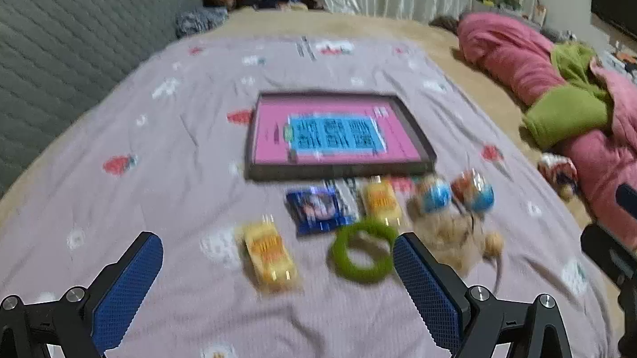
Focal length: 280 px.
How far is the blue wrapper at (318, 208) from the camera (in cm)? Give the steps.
Actual span ≈ 6.1 cm
Edges: (295, 216), (340, 201)
Span in the image = √((340 - 295)² + (216 - 201)²) = 47 px
Depth = focal length × actual span / span in the image = 280 × 6.1 / 47 = 36.3 cm
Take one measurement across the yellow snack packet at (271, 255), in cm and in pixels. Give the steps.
Actual span ≈ 4.0 cm
Edges: (252, 263), (287, 250)
Span in the image = √((287 - 252)² + (263 - 250)²) = 37 px
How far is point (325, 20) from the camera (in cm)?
135.8
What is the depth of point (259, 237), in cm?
29.9
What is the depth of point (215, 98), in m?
0.605
